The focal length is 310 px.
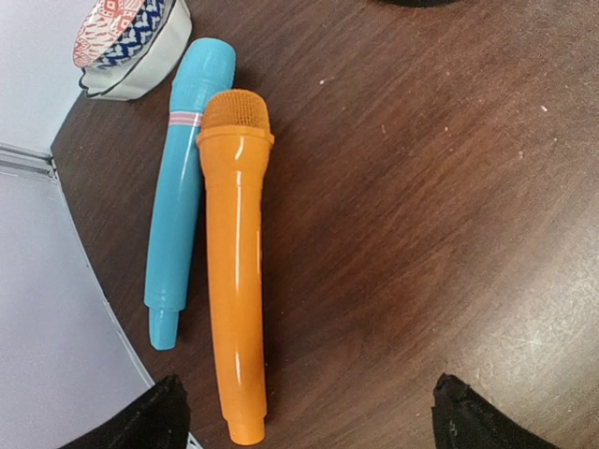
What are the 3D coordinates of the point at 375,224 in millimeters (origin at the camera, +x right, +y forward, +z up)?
(40, 186, 5)

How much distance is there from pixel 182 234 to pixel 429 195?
0.534ft

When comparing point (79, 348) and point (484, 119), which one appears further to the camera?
point (79, 348)

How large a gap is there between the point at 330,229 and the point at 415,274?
58mm

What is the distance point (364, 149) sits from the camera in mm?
191

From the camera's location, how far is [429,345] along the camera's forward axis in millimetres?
170

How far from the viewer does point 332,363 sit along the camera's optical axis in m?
0.19

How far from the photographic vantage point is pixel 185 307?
0.23 meters

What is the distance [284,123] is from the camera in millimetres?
210

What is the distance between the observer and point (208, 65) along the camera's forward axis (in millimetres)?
192

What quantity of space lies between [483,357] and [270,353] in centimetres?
13.8

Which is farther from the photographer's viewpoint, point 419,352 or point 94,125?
point 94,125

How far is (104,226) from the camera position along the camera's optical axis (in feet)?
0.89

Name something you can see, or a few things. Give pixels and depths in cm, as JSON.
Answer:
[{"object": "orange microphone", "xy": [234, 271], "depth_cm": 18.0}]

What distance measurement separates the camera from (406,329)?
6.92 inches

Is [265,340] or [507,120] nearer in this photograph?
[507,120]

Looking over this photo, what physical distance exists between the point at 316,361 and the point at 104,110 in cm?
34.0

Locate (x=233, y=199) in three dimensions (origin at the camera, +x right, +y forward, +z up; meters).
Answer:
(-0.044, 0.180, 0.020)
